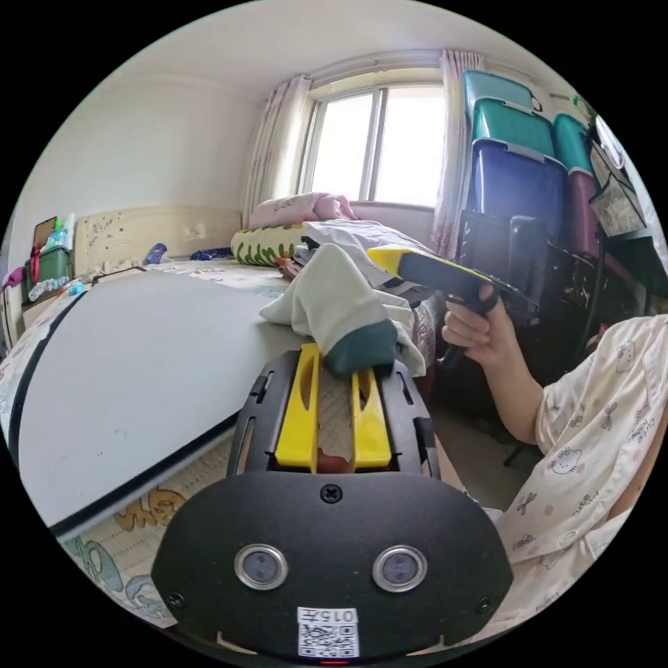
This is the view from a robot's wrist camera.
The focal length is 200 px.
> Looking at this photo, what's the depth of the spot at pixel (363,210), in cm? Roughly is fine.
235 cm.
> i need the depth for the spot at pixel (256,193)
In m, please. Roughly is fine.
3.04 m.
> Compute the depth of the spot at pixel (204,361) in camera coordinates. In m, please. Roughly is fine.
0.26 m.
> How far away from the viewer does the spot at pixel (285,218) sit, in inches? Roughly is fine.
79 in.
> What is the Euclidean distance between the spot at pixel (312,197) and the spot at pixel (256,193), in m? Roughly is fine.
2.27 m.
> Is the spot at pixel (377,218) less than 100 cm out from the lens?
No.
